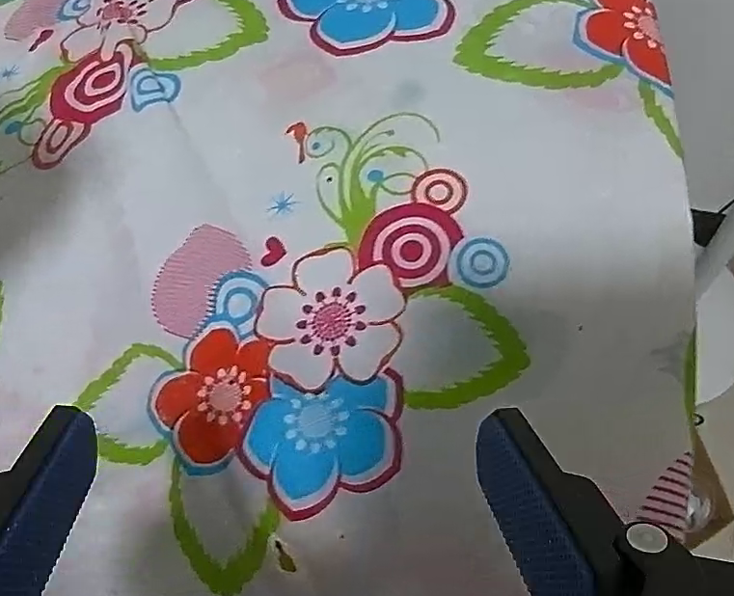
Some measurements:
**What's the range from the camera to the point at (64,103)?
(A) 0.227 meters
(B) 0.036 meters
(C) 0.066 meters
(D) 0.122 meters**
(A)

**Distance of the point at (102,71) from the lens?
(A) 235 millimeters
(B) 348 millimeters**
(A)

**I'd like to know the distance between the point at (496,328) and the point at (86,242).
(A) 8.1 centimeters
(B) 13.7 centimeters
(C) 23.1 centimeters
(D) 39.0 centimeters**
(B)

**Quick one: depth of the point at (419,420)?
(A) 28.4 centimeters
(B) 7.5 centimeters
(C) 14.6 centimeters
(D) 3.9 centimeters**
(C)

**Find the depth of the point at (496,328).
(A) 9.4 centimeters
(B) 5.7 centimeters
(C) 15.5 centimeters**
(C)

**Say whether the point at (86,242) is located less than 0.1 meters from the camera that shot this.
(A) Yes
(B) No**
(B)

